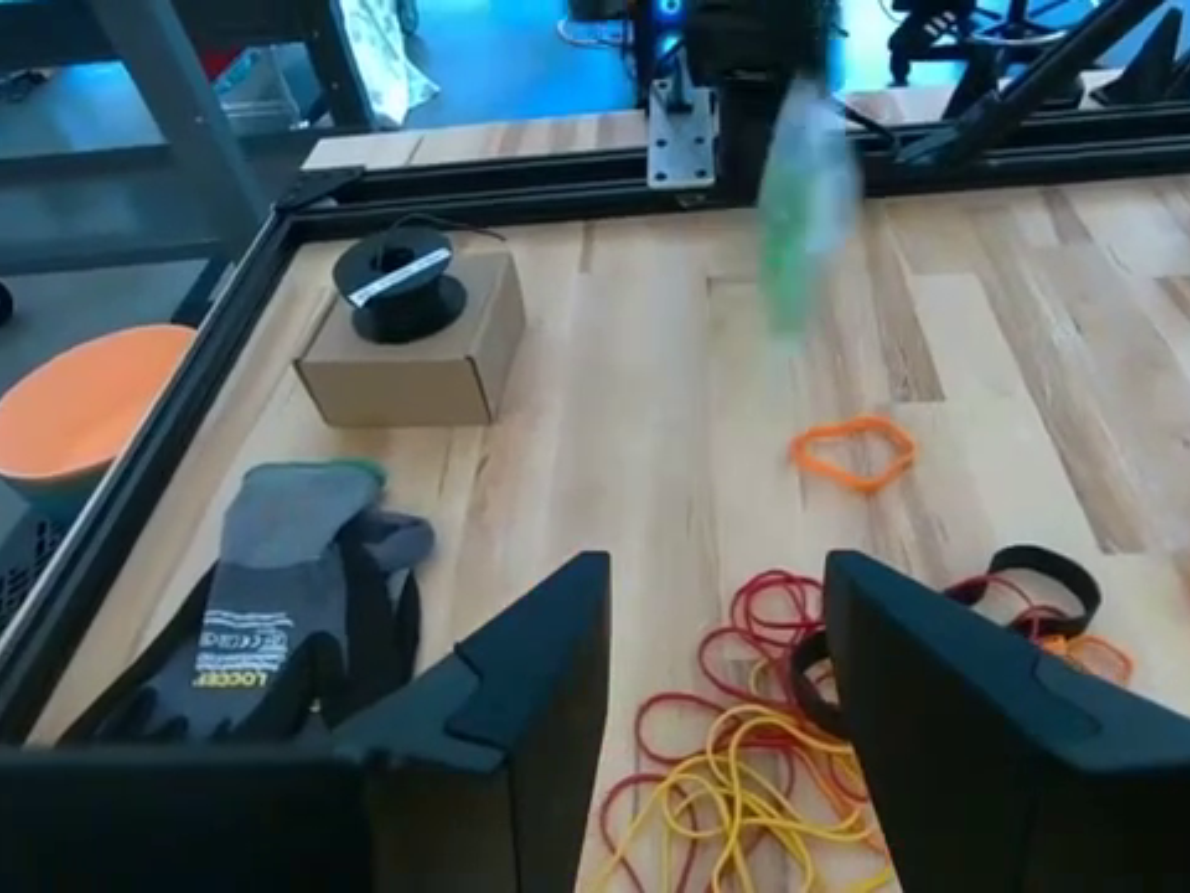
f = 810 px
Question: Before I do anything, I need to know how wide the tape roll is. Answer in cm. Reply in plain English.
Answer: It's about 5.6 centimeters across.

